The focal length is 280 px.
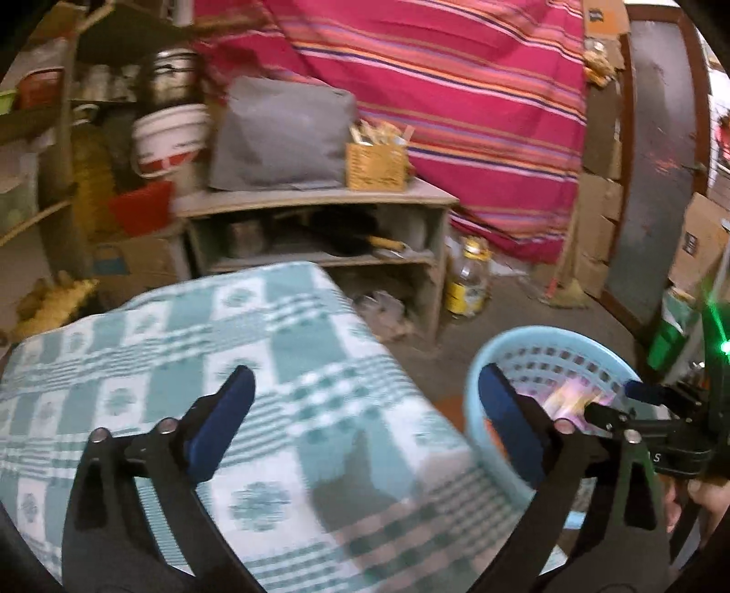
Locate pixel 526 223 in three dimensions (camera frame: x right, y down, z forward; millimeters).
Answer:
(800, -332, 1206)

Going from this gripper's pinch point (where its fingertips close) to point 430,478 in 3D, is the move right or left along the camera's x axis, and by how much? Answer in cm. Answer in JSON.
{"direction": "right", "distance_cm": 4.9}

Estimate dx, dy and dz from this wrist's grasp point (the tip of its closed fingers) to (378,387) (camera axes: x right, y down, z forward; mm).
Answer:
(13, 57, 125)

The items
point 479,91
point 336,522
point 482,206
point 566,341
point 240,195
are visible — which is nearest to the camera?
point 336,522

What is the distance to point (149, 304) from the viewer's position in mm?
354

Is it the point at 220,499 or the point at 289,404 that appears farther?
the point at 289,404

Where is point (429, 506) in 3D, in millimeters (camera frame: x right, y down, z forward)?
(46, 154, 153)

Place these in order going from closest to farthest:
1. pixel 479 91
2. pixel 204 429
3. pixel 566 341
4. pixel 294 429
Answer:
pixel 204 429, pixel 294 429, pixel 566 341, pixel 479 91

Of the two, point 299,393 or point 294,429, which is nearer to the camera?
point 294,429

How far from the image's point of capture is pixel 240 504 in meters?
0.151

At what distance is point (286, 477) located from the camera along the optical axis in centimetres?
17.7

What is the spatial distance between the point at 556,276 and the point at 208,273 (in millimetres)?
1586

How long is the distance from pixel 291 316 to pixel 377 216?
0.659 meters

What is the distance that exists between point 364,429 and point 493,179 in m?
1.181

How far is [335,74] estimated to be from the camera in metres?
0.805

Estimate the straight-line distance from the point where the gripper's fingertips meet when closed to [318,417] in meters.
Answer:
0.131

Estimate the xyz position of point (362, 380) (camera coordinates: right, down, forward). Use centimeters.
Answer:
(-0.2, 8.7, 26.3)

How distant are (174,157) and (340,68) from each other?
66.1cm

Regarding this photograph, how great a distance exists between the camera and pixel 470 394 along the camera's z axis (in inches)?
8.73

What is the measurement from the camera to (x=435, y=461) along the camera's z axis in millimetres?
185

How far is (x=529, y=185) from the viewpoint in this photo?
3.614ft

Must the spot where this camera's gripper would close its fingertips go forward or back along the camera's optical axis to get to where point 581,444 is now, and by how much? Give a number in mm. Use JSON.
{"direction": "back", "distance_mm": 78}

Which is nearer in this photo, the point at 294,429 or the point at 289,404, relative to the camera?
the point at 294,429

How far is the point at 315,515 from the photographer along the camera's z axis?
0.151 metres

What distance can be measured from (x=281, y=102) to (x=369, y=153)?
30.1 centimetres

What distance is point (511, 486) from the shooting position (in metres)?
0.144

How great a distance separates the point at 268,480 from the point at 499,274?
154.3cm
